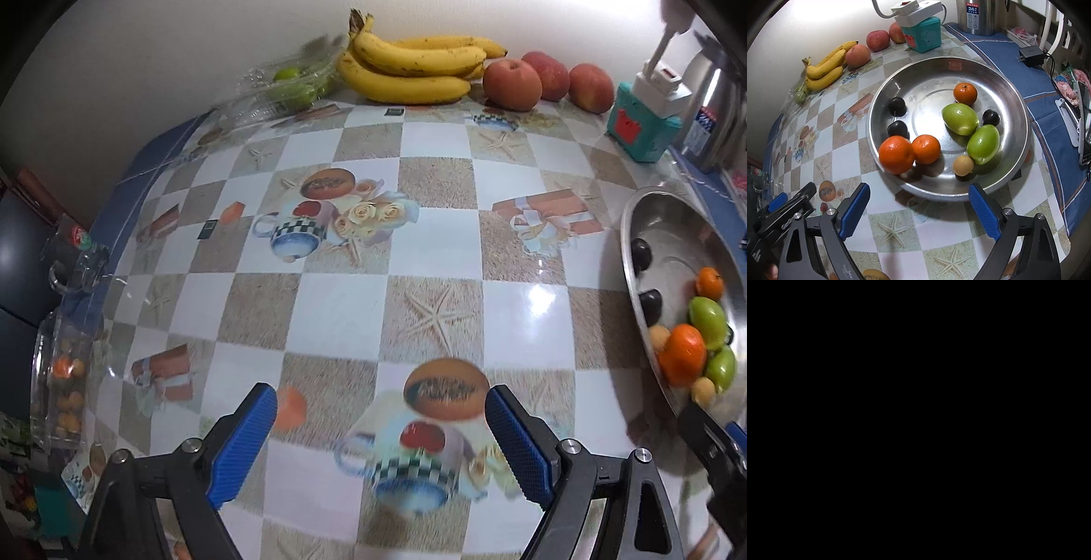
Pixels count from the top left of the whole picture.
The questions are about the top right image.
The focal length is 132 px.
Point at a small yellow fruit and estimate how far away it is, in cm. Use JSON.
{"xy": [963, 165], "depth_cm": 14.2}
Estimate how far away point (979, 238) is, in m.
0.12
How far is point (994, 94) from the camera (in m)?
0.18
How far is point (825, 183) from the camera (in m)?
0.20
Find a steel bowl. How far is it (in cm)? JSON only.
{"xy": [1020, 120], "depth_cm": 14.0}
